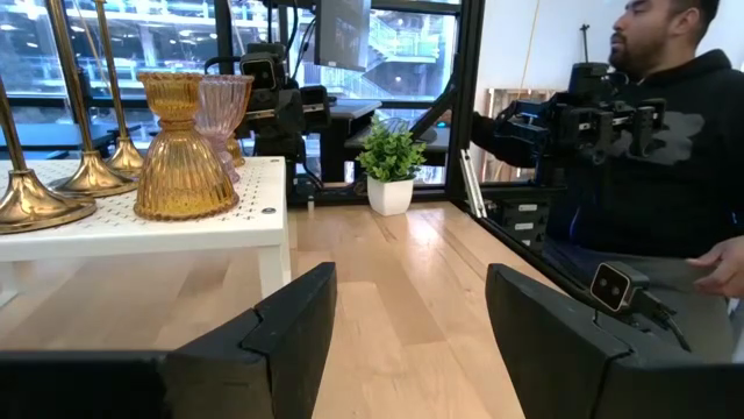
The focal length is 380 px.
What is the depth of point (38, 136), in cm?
185.1
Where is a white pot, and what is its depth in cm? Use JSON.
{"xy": [391, 193], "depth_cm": 69.6}
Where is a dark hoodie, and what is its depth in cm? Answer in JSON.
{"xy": [659, 211], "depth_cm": 76.5}
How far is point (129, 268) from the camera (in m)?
0.498
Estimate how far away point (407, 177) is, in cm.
70.4
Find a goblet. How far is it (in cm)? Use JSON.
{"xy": [184, 192], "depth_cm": 25.1}
